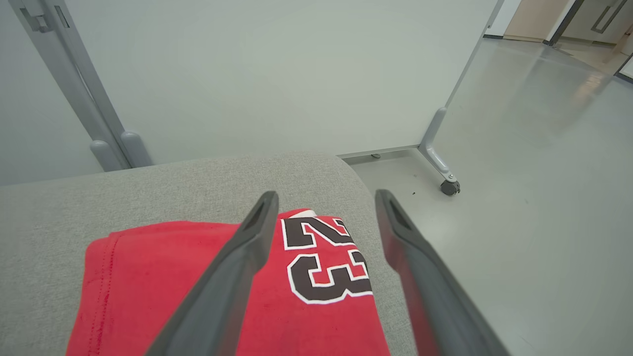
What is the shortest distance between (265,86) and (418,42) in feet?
1.364

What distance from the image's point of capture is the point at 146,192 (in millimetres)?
303

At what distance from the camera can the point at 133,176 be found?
1.064 ft

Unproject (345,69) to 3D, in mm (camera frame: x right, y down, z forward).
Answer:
(74, -272, 623)

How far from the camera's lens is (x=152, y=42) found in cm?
45.3

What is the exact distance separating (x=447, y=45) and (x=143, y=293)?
0.825 meters

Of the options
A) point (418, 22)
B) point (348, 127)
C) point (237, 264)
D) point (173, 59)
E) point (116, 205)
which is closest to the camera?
point (237, 264)

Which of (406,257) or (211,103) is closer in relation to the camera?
(406,257)

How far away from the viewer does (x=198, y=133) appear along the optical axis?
2.018ft

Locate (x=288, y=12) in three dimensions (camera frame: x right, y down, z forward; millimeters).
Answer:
(-59, -335, 491)

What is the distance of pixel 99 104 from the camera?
49.5 cm

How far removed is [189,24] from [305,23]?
23.1 cm

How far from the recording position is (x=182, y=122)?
22.95 inches

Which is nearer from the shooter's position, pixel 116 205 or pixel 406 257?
pixel 406 257

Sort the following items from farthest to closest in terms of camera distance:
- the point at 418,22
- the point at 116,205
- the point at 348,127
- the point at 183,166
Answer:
1. the point at 348,127
2. the point at 418,22
3. the point at 183,166
4. the point at 116,205

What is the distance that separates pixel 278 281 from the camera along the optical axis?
7.39 inches

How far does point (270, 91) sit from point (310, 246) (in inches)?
18.94

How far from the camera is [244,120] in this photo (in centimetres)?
63.2

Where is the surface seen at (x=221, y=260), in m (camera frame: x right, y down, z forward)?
(-0.028, 0.025, 0.070)

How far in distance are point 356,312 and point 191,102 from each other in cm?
56.3

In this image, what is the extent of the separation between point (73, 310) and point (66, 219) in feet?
0.381

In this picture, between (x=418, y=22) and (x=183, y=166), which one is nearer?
(x=183, y=166)

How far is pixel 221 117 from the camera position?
60.6 centimetres
